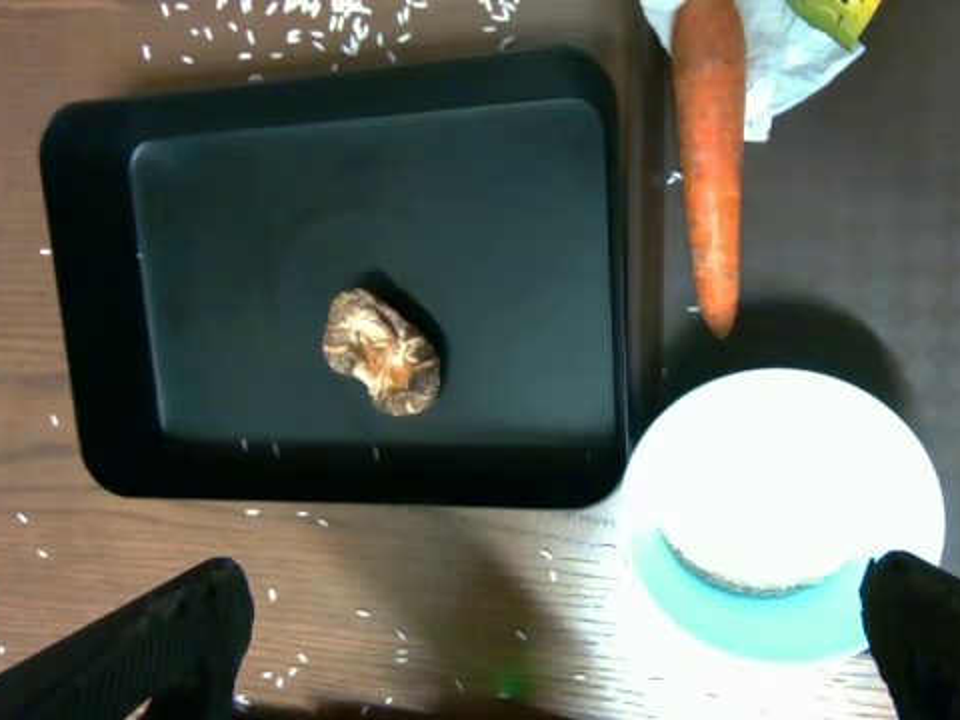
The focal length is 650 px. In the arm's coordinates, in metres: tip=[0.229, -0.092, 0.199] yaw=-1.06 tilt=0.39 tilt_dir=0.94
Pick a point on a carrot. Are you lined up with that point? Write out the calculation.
Carrot: at (709, 47)
Spot straight below the gripper: (630, 392)
Offset right in the picture ≈ 0.029 m
Offset up in the picture ≈ 0.137 m
Picture right, in the arm's axes = (cos(yaw), sin(yaw)) = (cos(-1.06), sin(-1.06)) = (0.489, -0.872)
Picture up, in the arm's axes = (-sin(yaw), cos(yaw)) = (0.872, 0.489)
Move = offset right * picture right + offset up * picture up = 0.029 * (0.489, -0.872) + 0.137 * (0.872, 0.489) = (0.134, 0.042) m
Target = tip + move = (0.229, -0.092) + (0.134, 0.042) = (0.363, -0.050) m
Length of the move = sqrt(0.134^2 + 0.042^2) = 0.140 m
Lined up (within 0.02 m)? 0.140 >= 0.02, so no
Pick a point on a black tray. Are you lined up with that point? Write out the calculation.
Black tray: at (413, 183)
Spot straight below the gripper: (630, 392)
Offset right in the picture ≈ -0.104 m
Offset up in the picture ≈ 0.094 m
Picture right, in the arm's axes = (cos(yaw), sin(yaw)) = (cos(-1.06), sin(-1.06)) = (0.489, -0.872)
Picture up, in the arm's axes = (-sin(yaw), cos(yaw)) = (0.872, 0.489)
Move = offset right * picture right + offset up * picture up = -0.104 * (0.489, -0.872) + 0.094 * (0.872, 0.489) = (0.031, 0.137) m
Target = tip + move = (0.229, -0.092) + (0.031, 0.137) = (0.260, 0.045) m
Length of the move = sqrt(0.031^2 + 0.137^2) = 0.140 m
Lined up (within 0.02 m)? 0.140 >= 0.02, so no
